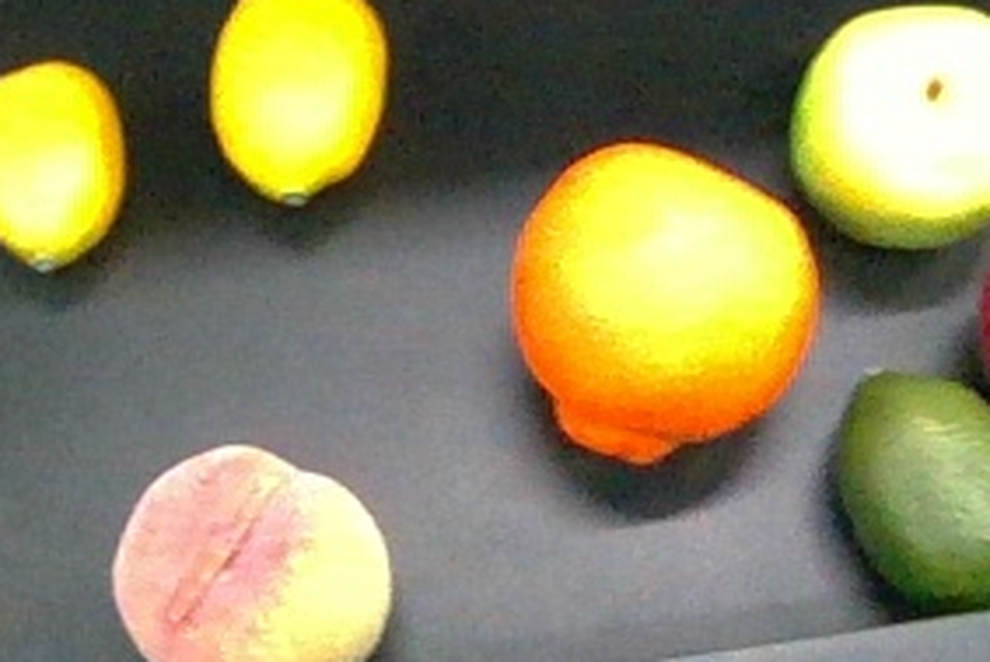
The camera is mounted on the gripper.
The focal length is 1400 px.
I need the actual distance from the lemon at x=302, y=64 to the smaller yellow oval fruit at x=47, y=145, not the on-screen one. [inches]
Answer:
3.8 inches
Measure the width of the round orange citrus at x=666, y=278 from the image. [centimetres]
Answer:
9.6 centimetres
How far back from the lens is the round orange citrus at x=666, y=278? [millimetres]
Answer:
416 millimetres
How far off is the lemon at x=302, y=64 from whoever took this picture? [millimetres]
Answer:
502 millimetres
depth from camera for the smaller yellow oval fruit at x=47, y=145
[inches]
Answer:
19.9 inches
